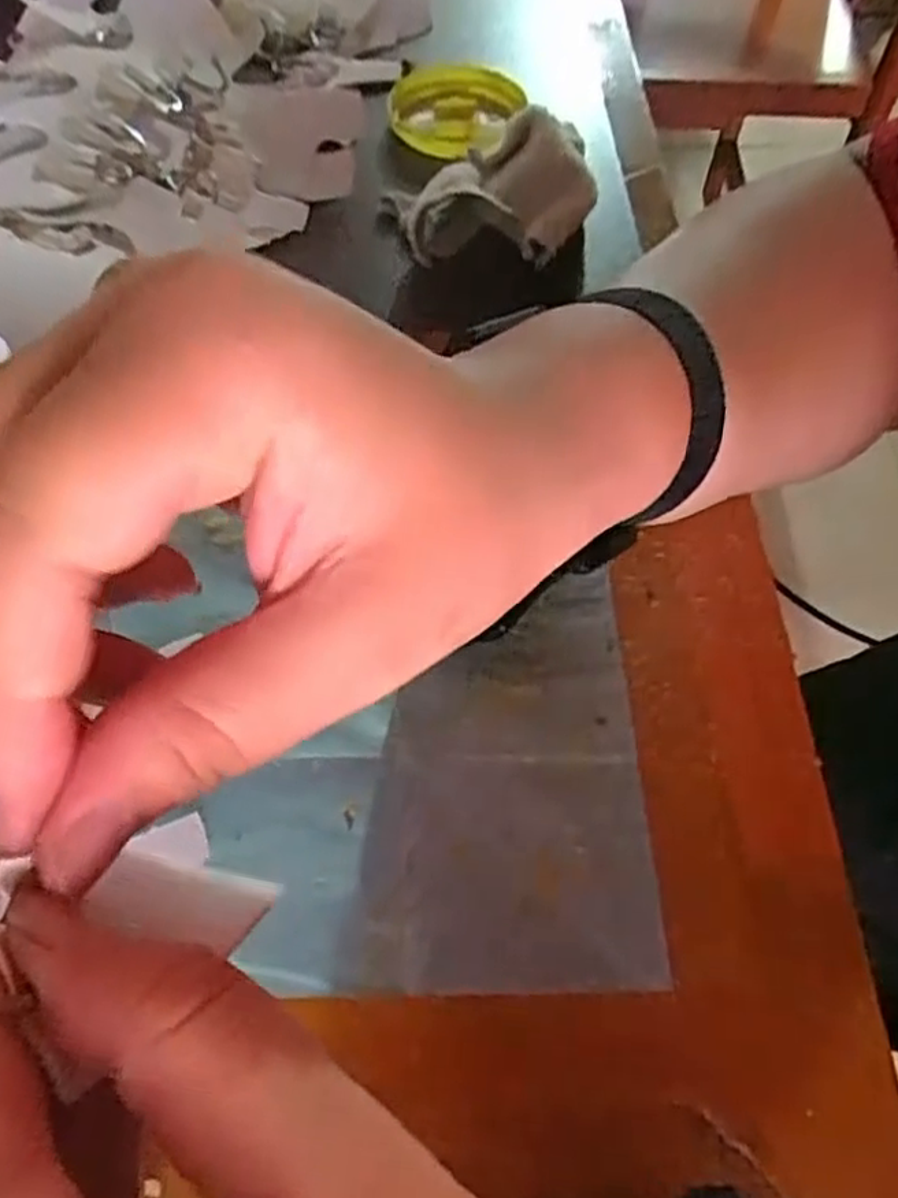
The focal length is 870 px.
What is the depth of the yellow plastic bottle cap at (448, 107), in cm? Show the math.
Edge pixels: (387, 104), (527, 104)
Physical size ≈ 6.7 cm
Apparent size = 527 − 387 = 140 px
Depth = focal length × physical size / apparent size = 870 × 6.7 / 140 = 41.6 cm
